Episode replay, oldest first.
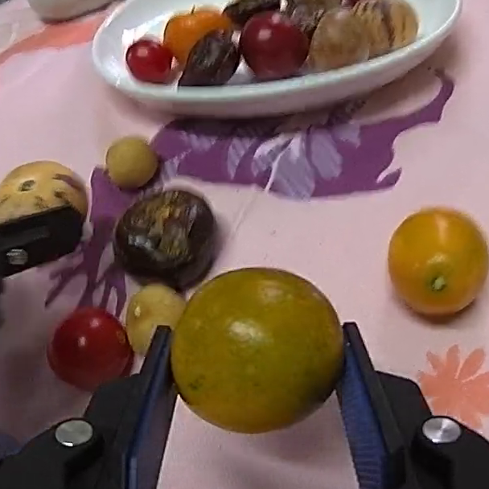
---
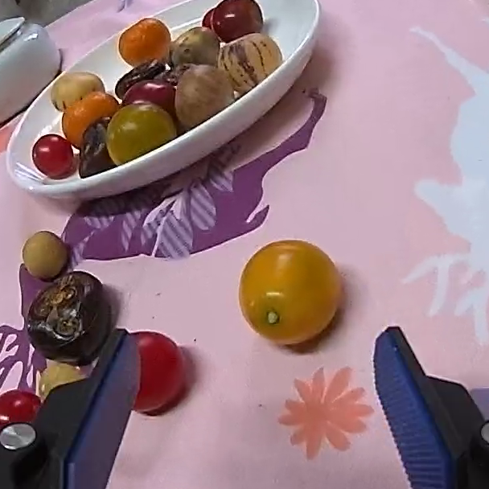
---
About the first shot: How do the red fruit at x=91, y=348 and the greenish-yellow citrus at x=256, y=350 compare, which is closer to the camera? The greenish-yellow citrus
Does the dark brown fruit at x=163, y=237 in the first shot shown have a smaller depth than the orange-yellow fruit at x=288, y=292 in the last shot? Nope
